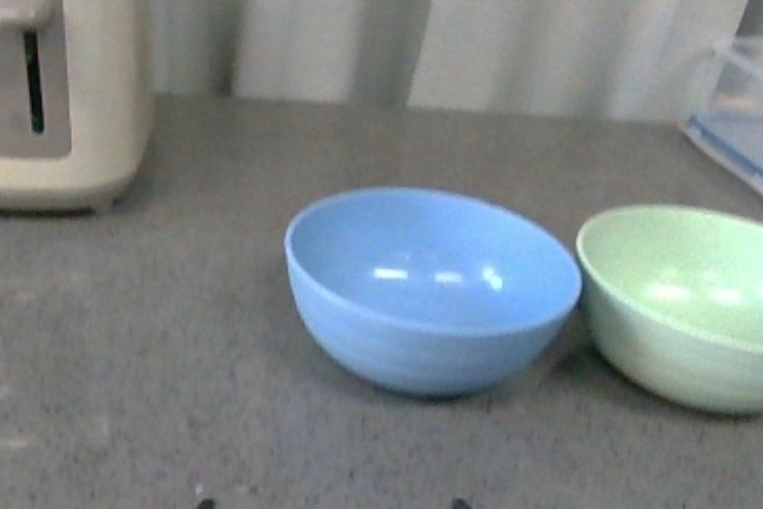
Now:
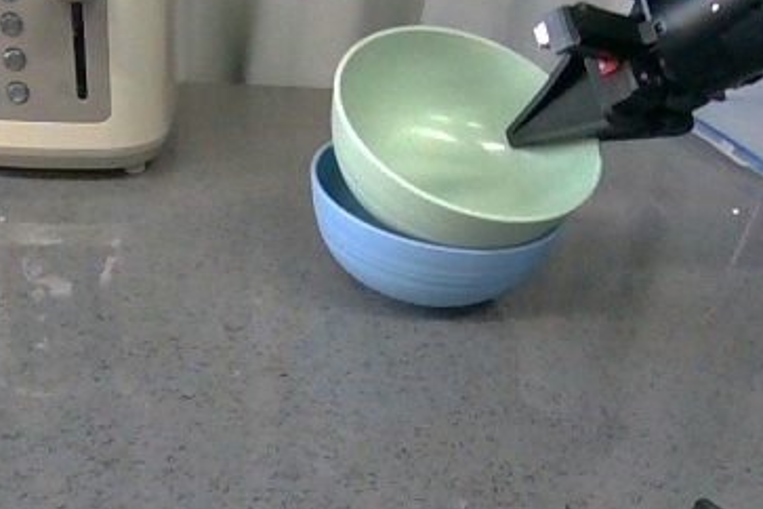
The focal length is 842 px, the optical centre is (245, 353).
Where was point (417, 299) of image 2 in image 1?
[408, 387]
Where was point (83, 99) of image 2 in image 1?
[39, 134]
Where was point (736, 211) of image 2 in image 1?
out of view
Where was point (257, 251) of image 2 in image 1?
[232, 316]
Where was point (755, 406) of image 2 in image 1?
out of view
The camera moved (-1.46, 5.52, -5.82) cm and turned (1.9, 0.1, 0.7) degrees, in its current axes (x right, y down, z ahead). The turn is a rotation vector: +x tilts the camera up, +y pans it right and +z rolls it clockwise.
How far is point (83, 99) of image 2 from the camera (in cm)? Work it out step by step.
In image 1: (39, 134)
Lens distortion: small
Corrected for the turn = (39, 134) rotated by (-1.9, -0.1, -0.7) degrees = (37, 166)
Shift in y = 166 − 99 = 67 px
Pixels from centre = 166 − 353 = -187 px
Depth = (focal length × move down − pixels from centre × move ahead) ÷ shift = (842 × 5.52 − (-187) × (-5.82)) ÷ 67 = (4647.84 − 1088.34) ÷ 67 = 3559.5 ÷ 67 = 53.1 cm
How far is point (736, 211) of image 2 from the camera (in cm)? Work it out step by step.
In image 1: out of view, so can't triangulate
Depth ≈ 58.1 cm
